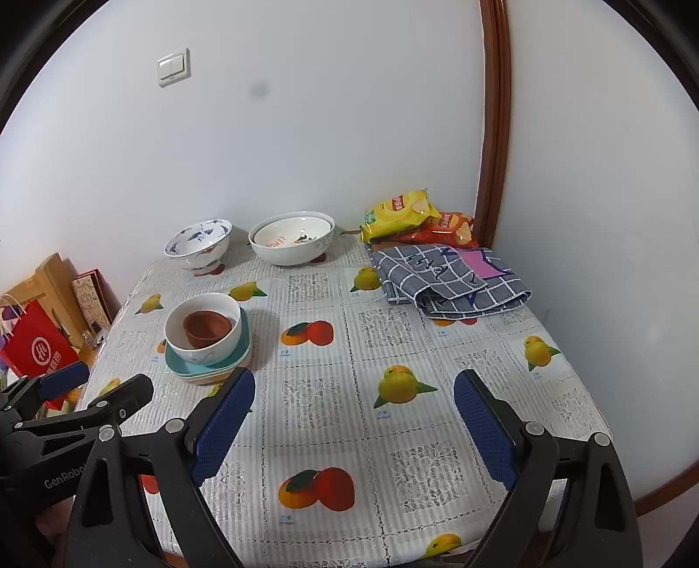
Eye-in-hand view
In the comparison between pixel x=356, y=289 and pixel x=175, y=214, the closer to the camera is pixel x=356, y=289.
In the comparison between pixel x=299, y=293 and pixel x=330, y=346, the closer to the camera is pixel x=330, y=346.
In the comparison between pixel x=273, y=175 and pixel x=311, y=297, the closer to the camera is pixel x=311, y=297.
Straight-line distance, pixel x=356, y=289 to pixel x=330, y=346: 14.5 cm.
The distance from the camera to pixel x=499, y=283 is 45.0 cm.
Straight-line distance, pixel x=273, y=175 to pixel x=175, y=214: 29.8 cm.
